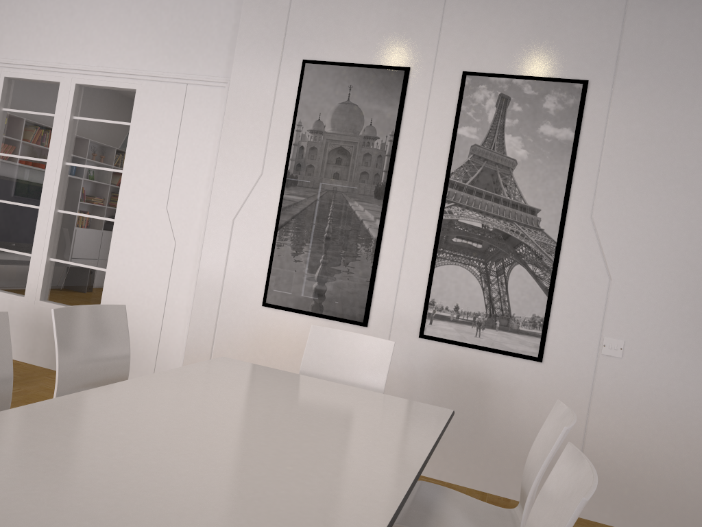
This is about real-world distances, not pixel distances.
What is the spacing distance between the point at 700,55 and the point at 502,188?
4.51 feet

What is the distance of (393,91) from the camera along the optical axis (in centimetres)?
412

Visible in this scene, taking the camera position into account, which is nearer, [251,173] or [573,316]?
[573,316]

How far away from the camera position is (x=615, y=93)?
12.3 ft

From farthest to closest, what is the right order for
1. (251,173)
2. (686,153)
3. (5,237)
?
1. (5,237)
2. (251,173)
3. (686,153)

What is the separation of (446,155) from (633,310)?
1.50m

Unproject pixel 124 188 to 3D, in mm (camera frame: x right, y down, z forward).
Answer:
(-1827, -503, 4901)

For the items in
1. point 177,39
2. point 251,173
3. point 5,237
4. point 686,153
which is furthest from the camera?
point 5,237

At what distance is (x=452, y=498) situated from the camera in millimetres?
2384

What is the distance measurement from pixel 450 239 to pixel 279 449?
2.36m

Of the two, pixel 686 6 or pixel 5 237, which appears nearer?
pixel 686 6

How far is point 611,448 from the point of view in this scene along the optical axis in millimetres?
3657

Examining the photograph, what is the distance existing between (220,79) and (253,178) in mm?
896

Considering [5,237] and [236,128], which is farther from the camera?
[5,237]

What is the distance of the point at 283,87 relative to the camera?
4.37m

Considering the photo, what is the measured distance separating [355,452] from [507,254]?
87.2 inches

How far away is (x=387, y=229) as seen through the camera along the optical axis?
411 cm

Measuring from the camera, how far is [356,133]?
4.18m

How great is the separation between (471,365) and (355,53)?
2.26m

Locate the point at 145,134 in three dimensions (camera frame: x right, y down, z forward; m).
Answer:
(-1.64, -0.93, 4.87)

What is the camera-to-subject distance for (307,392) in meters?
2.66

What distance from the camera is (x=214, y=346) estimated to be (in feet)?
14.5

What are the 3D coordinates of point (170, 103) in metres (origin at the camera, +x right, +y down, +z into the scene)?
(-1.43, -1.17, 4.82)
